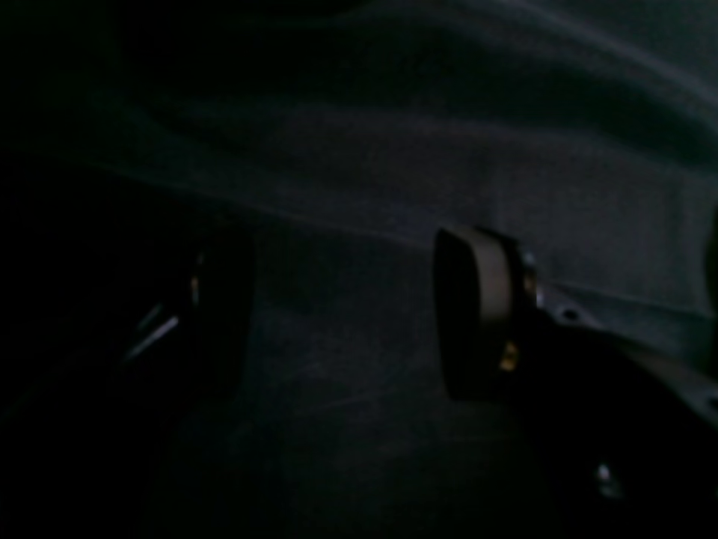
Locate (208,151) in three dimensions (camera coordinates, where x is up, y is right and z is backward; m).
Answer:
(0.046, -0.060, -0.160)

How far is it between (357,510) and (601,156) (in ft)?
0.714

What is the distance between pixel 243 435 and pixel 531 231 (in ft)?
0.539

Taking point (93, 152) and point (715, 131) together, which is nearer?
point (93, 152)

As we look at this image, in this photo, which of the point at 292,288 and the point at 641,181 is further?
the point at 641,181

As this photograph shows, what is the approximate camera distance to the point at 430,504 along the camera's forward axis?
0.183 metres

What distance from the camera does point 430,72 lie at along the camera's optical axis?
19.3cm

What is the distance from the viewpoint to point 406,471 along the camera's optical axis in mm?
181

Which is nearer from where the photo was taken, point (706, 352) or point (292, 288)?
point (292, 288)

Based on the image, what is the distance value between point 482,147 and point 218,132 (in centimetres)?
12.3

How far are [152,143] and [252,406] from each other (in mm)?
109

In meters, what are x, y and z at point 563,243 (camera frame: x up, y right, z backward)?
(0.013, 0.106, -0.212)

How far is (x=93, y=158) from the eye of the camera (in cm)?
14.7

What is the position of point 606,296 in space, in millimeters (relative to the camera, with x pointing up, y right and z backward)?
(-14, 132, -219)

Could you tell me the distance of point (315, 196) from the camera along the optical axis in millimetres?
173

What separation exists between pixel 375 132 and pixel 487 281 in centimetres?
12.1

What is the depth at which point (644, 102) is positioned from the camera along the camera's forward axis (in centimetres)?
23.6

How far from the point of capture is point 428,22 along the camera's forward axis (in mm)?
196

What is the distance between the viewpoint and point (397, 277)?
0.183 metres

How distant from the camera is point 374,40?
0.185 m
